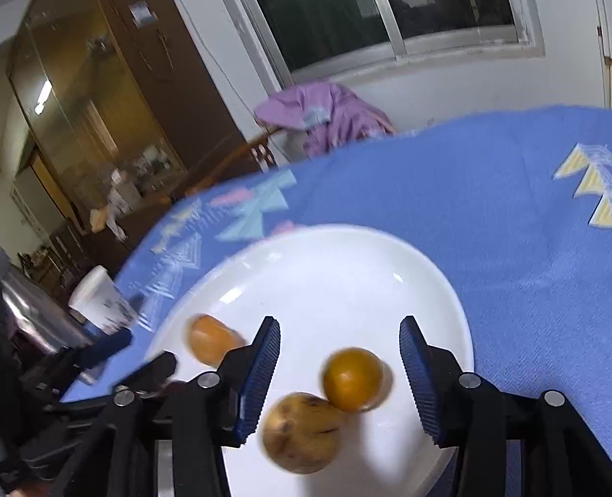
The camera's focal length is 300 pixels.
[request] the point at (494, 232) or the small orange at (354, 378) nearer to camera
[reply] The small orange at (354, 378)
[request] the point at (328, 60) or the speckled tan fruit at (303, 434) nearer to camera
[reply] The speckled tan fruit at (303, 434)
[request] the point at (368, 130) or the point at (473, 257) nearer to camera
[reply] The point at (473, 257)
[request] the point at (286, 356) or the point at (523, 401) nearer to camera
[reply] The point at (523, 401)
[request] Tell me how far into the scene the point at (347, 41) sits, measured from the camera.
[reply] Roughly 106.0cm
